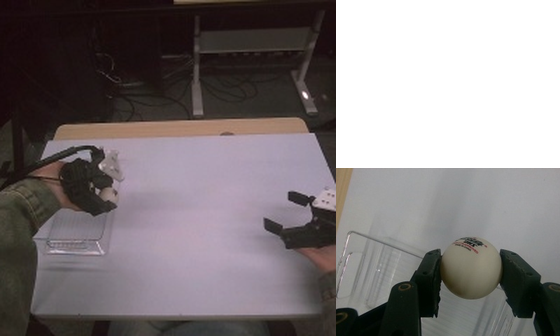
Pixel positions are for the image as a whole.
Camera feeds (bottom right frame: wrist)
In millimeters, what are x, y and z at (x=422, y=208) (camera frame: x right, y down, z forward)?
(-47, -81, 286)

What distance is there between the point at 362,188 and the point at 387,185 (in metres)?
0.061

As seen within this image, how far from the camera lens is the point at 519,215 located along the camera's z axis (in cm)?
23.2

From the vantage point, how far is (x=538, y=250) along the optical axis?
0.736ft

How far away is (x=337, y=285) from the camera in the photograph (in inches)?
13.73

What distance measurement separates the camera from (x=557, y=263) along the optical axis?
8.52 inches

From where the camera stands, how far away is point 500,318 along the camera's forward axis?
241mm

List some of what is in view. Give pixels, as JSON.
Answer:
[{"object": "clear plastic bin", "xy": [361, 269]}]

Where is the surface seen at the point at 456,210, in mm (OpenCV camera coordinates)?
(16, -71, 265)

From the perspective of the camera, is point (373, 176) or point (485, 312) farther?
point (373, 176)

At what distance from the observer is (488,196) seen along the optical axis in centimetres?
24.7

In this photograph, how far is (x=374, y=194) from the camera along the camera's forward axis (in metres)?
0.321

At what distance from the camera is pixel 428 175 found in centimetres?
28.2

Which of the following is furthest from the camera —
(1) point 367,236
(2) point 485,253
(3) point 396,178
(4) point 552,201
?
(1) point 367,236

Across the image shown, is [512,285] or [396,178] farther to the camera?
[396,178]

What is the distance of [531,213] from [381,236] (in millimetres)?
278

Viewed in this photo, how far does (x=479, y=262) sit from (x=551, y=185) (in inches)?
9.01

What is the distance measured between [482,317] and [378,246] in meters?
0.240
